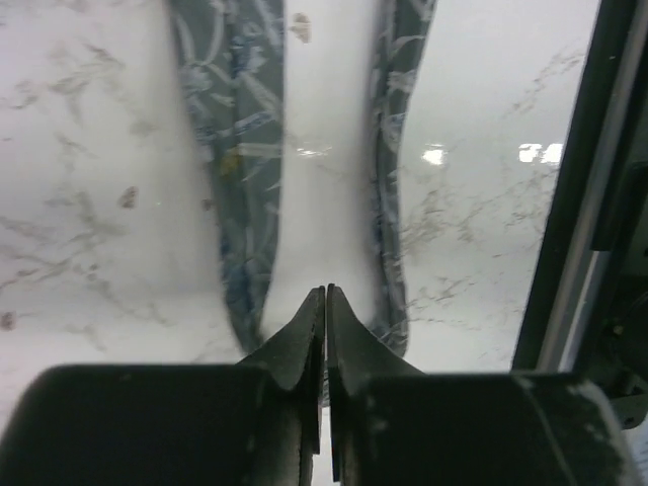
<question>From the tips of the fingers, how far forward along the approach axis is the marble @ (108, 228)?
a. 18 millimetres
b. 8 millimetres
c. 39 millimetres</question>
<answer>c. 39 millimetres</answer>
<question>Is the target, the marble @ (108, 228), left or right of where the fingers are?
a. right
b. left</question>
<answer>b. left</answer>
